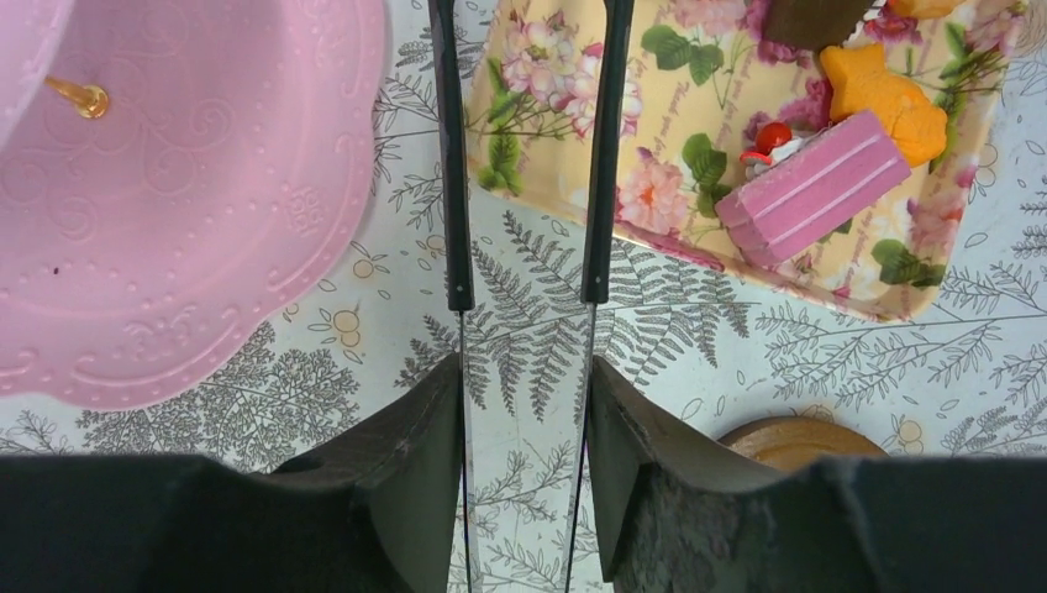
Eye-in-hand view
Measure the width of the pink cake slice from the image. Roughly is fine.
That'd be about 3 cm.
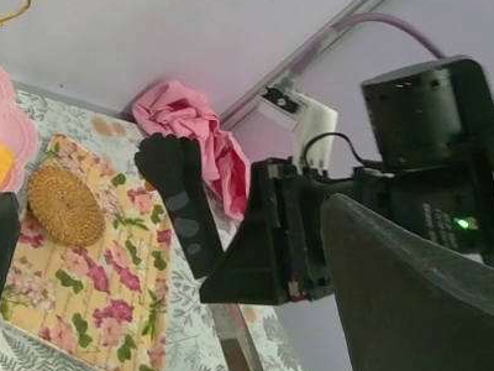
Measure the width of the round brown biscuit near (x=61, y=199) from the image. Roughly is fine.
That'd be about 11 cm.
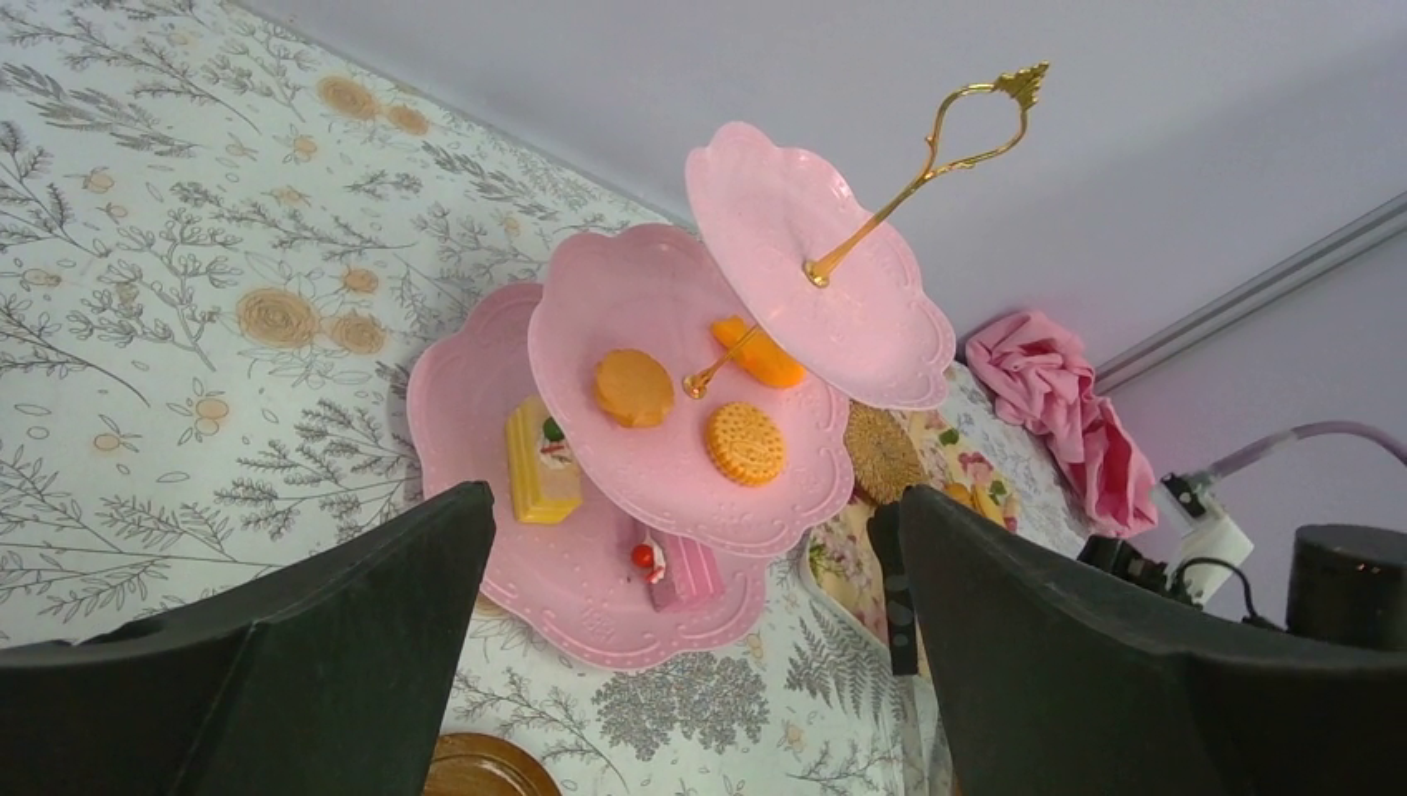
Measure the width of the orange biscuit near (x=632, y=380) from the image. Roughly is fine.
That'd be about 4 cm.
